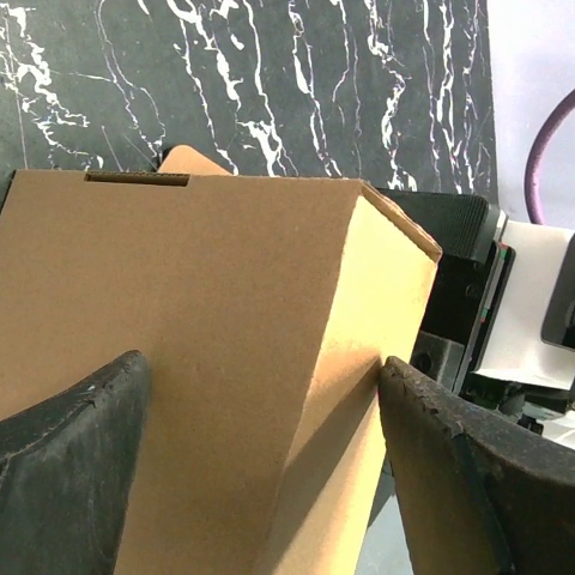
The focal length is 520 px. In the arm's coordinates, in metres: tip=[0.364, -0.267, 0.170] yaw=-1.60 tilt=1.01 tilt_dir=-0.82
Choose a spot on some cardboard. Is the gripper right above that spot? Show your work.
Cardboard: pixel (254, 278)
Spot straight below the gripper: (260, 354)
Error right in the image ≈ -0.008 m
Error up in the image ≈ 0.024 m
Image right, in the arm's axes = (cos(yaw), sin(yaw)) = (cos(-1.60), sin(-1.60)) = (-0.029, -1.000)
Image up, in the arm's axes = (-sin(yaw), cos(yaw)) = (1.000, -0.029)
Move = error right × image right + error up × image up = -0.008 × (-0.029, -1.000) + 0.024 × (1.000, -0.029) = (0.024, 0.007) m
Goal = tip + move = (0.364, -0.267) + (0.024, 0.007) = (0.388, -0.260) m
Distance to move = √(0.024² + 0.007²) = 0.025 m
Lined up (within 0.02 m)? 0.025 ≥ 0.02, so no
